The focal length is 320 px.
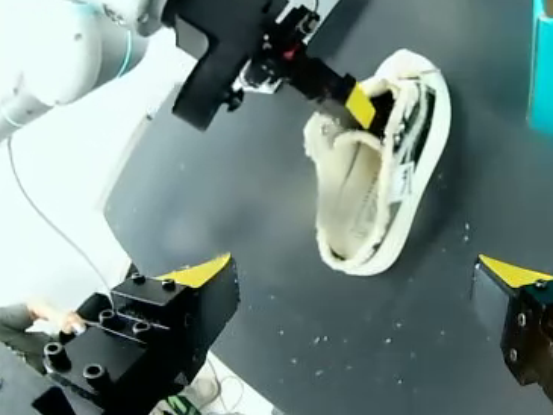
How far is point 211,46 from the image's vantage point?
7.44 inches

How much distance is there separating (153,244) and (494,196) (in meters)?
0.524

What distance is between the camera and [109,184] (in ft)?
3.890

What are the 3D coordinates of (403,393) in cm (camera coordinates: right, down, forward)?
(10.4, 18.1, 24.9)

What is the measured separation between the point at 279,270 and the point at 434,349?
0.193 metres

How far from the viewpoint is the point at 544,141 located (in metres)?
0.238

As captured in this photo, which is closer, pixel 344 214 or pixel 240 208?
pixel 344 214

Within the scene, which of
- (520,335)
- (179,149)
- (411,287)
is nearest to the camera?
(520,335)

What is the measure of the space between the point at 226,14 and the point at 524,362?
0.238 meters

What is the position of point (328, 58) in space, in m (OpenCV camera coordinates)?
(0.076, -0.240, 0.472)

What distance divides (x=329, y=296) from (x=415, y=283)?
0.300 ft

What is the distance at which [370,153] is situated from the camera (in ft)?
1.011

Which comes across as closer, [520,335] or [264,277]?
[520,335]

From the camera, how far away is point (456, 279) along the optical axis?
258mm

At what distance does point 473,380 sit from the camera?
0.216m

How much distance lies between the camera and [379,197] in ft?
0.867

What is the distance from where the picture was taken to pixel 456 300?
0.251m

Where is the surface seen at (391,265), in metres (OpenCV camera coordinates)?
(0.111, 0.061, 0.301)

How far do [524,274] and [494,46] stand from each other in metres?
0.381

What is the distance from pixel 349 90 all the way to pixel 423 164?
0.114 metres

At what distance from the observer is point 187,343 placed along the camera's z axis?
0.082 metres

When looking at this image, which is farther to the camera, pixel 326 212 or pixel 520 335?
pixel 326 212

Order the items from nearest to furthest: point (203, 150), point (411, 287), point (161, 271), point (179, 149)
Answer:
point (411, 287) → point (161, 271) → point (203, 150) → point (179, 149)
